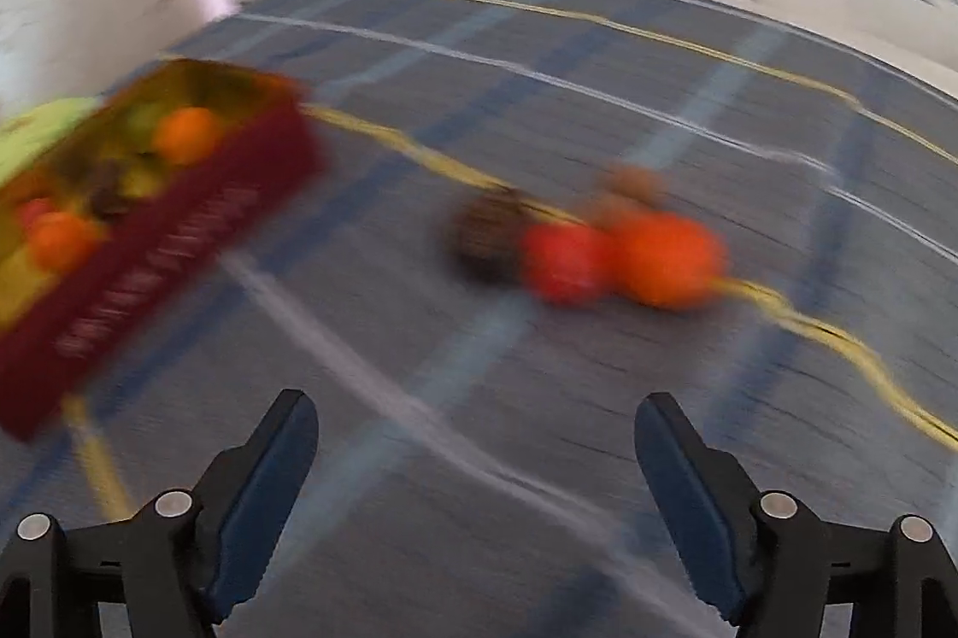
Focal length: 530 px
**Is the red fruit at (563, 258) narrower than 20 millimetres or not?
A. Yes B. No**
B

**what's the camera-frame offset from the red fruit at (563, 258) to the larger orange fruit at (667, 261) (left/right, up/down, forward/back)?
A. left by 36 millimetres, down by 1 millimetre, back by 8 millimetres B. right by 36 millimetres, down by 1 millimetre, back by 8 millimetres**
B

